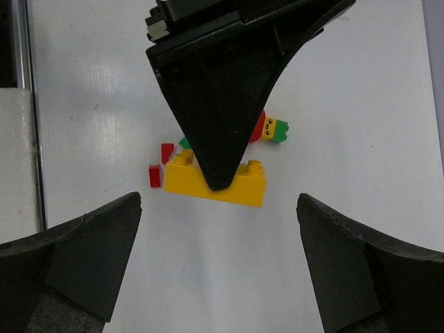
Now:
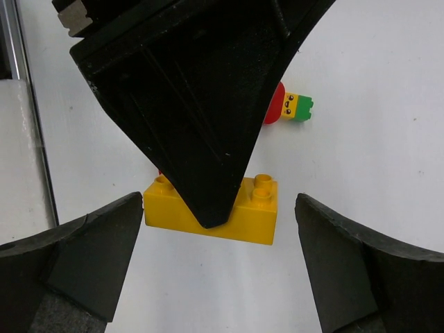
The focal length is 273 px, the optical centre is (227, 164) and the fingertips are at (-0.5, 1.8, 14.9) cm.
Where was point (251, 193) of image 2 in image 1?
[247, 169]
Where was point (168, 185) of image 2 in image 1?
[187, 158]
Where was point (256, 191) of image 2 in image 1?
[250, 166]
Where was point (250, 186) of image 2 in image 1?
[245, 167]
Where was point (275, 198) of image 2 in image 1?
[264, 174]
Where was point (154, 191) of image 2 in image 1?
[175, 163]
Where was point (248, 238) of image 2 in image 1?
[243, 201]
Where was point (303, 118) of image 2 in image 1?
[280, 139]
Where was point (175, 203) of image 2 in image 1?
[191, 172]
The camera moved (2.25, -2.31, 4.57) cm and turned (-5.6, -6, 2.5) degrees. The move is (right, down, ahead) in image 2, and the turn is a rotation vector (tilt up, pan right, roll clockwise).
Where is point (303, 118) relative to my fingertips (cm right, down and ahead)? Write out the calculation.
Same point in image 1: (280, 139)
Lens distortion: small
Without the rotation = (280, 139) rotated by (5.6, 6, -2.5) degrees = (310, 108)
Shift in y = 108 - 118 = -10 px
Pixels from centre = 108 - 164 = -56 px
Depth = (focal length · move down - pixels from centre · move ahead) / shift = (273 · (-2.31) - (-56) · 4.57) / (-10) = (-630.63 - (-255.92)) / (-10) = -374.71 / (-10) = 37.5 cm
Right of the camera = (x - centre x) · depth / focal length = (303 - 227) · 37.5 / 273 = 10.4 cm
Down from the camera = (y - centre y) · depth / focal length = (118 - 164) · 37.5 / 273 = -6.3 cm
From the fingertips = (right, down, depth) - fingertips = (10.4, -6.3, 37.5) - (-0.5, 1.8, 14.9) = (10.9, -8.1, 22.6) cm
Would the fingertips close on that exact spot? no
